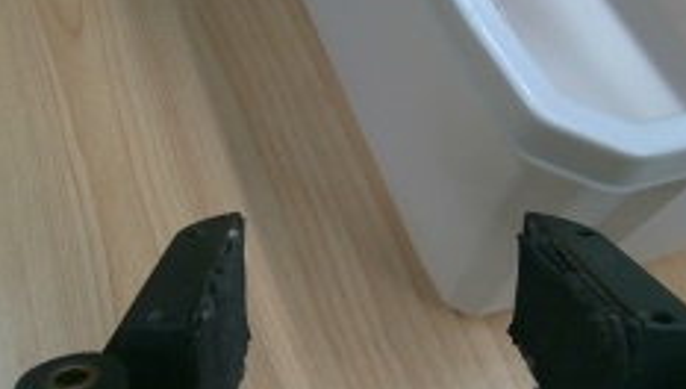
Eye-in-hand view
Out of the white plastic bin at (528,95) and the spot at (655,384), the one further from the camera is the white plastic bin at (528,95).
The z-distance from the camera to the spot at (69,275) is 22.9 centimeters.
From the lens, the spot at (92,257) is about 23.3 centimeters away.
In camera coordinates, the spot at (125,178) has a depth of 24.9 centimeters.
Checking the spot at (516,48) against the spot at (675,69), the farther from the camera turns out to be the spot at (675,69).
